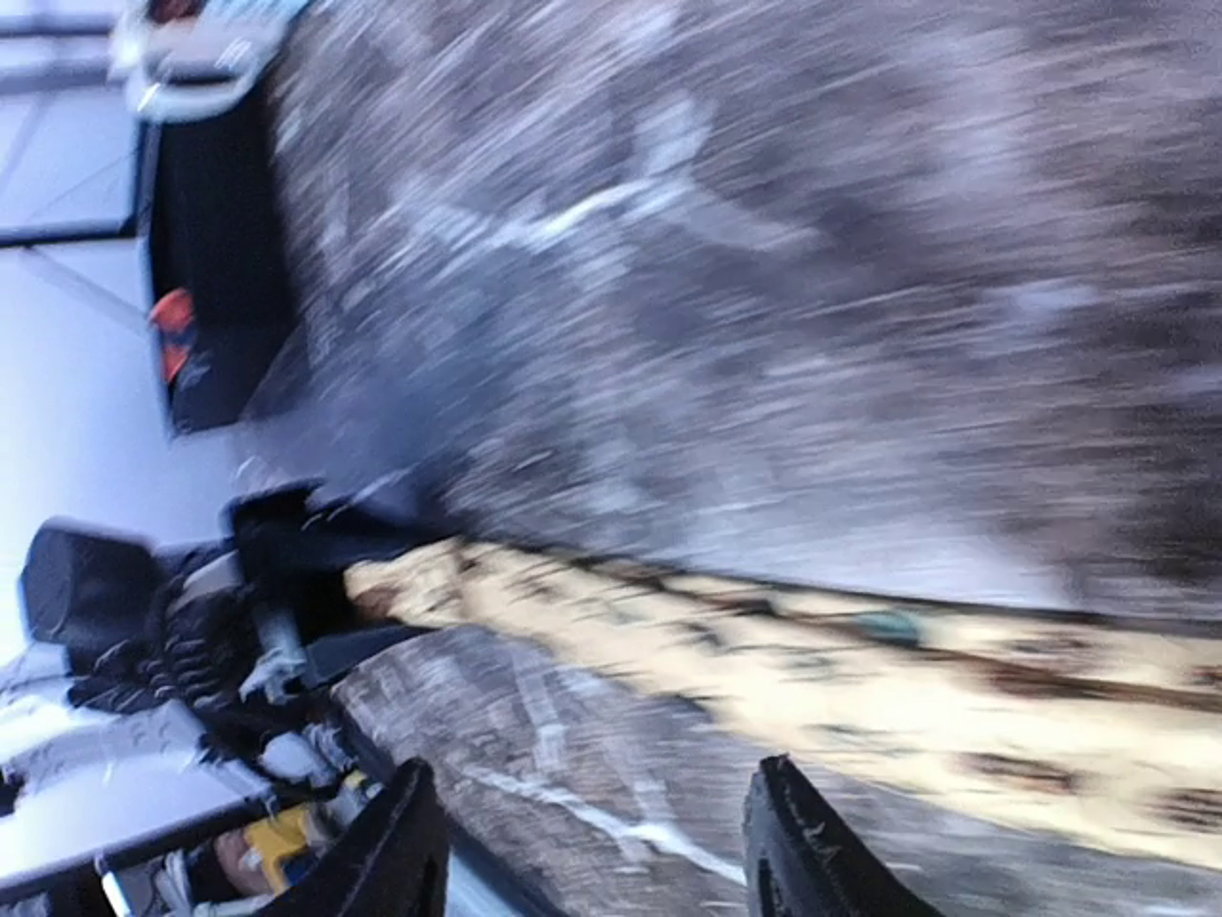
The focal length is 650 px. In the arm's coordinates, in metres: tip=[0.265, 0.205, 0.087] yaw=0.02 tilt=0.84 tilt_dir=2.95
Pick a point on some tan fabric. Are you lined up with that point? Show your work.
Tan fabric: pixel (1075, 730)
Spot straight below the gripper: (831, 620)
Offset right in the picture ≈ 0.061 m
Offset up in the picture ≈ -0.001 m
Picture right, in the arm's axes = (cos(yaw), sin(yaw)) = (cos(0.02), sin(0.02)) = (1.000, 0.020)
Picture up, in the arm's axes = (-sin(yaw), cos(yaw)) = (-0.020, 1.000)
Move = offset right * picture right + offset up * picture up = 0.061 * (1.000, 0.020) + (-0.001) * (-0.020, 1.000) = (0.061, 0.000) m
Target = tip + move = (0.265, 0.205) + (0.061, 0.000) = (0.326, 0.205) m
Distance to move = sqrt(0.061^2 + 0.000^2) = 0.061 m
Lined up (within 0.02 m)? 0.061 >= 0.02, so no
